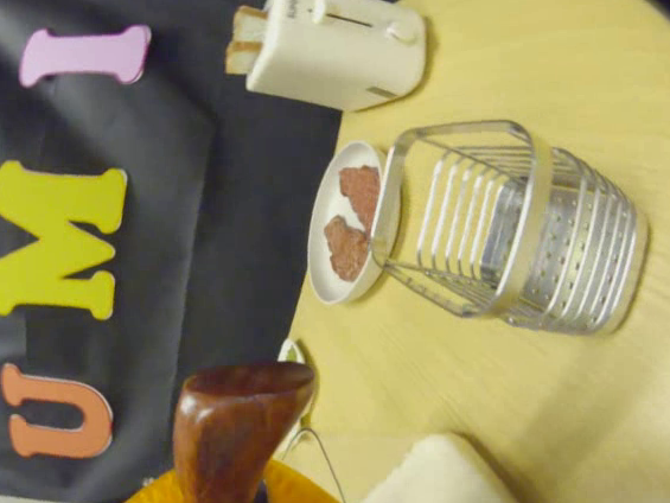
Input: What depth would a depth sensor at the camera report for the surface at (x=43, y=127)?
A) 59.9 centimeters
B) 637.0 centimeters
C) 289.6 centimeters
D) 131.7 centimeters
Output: A
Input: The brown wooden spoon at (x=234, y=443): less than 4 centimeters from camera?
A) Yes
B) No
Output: B
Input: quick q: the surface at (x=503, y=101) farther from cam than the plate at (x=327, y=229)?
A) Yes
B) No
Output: B
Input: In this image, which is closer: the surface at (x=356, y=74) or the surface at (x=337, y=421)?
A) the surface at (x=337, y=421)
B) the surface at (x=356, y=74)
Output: B
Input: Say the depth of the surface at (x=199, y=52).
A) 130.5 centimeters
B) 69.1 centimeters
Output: B
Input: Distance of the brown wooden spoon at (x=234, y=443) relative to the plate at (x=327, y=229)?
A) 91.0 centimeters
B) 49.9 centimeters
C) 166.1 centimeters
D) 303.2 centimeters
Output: B
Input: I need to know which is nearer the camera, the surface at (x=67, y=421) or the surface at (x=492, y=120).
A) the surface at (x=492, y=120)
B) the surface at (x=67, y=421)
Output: A
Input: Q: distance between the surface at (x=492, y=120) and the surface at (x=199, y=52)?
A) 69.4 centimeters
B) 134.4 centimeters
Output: A
